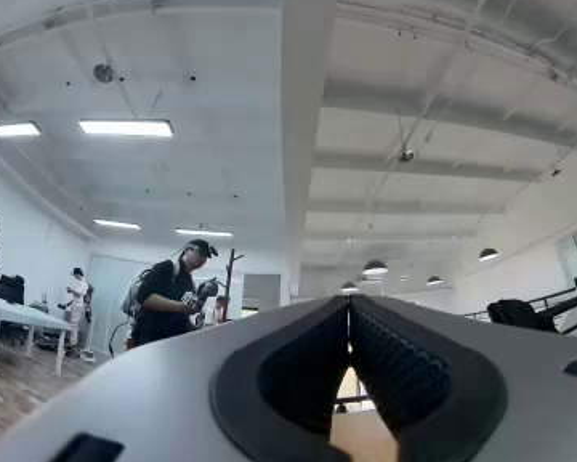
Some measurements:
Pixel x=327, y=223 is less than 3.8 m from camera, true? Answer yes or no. no
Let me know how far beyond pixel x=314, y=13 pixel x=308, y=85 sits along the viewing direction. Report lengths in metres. 0.32 m
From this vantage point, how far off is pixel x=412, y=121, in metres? 2.81 m
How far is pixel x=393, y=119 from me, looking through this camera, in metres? 3.03 m
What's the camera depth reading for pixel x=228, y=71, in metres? 2.55 m
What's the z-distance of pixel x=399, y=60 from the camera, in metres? 2.07 m
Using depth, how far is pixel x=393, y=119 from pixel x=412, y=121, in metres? 0.32 m
